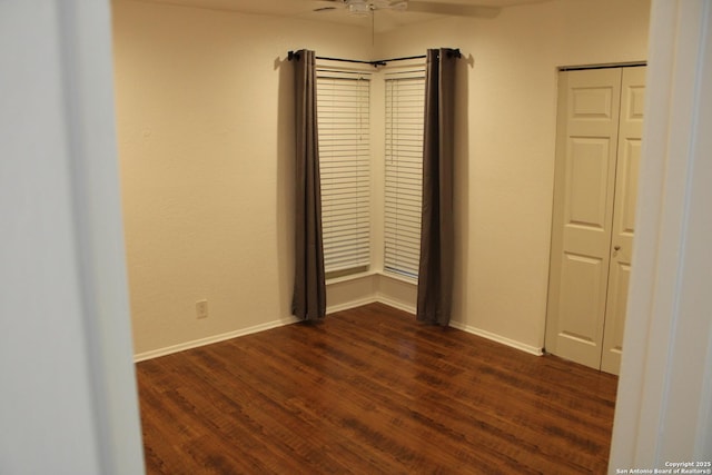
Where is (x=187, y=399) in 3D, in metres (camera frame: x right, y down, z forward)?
(-1.10, 1.06, 3.63)

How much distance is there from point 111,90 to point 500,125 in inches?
165

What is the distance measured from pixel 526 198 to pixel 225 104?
8.08 feet

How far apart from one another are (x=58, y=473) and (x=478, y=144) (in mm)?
4380

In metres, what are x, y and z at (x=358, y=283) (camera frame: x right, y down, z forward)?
(0.03, 0.45, 5.52)

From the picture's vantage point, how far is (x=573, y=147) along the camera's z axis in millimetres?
4000

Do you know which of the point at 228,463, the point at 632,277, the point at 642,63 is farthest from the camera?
the point at 642,63

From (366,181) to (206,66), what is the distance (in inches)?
74.0

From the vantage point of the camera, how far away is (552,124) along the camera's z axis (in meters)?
4.03

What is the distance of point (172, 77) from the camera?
13.5 feet

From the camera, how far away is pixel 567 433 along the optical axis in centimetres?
321

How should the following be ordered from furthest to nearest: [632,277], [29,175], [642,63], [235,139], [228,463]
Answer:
[235,139]
[642,63]
[228,463]
[632,277]
[29,175]

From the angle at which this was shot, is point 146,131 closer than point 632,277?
No

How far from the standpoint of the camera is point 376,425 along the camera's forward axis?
10.9ft

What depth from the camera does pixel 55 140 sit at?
0.42 meters

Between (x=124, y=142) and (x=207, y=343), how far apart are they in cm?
170

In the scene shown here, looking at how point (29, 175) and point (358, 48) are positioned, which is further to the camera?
point (358, 48)

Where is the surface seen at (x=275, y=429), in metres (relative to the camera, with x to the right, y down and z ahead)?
(-0.47, 1.13, 3.28)

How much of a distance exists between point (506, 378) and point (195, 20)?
3.46 m

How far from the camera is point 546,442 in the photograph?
3119 mm

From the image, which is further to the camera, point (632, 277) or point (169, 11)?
point (169, 11)

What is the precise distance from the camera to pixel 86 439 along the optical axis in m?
0.47

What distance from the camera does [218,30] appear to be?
14.0ft
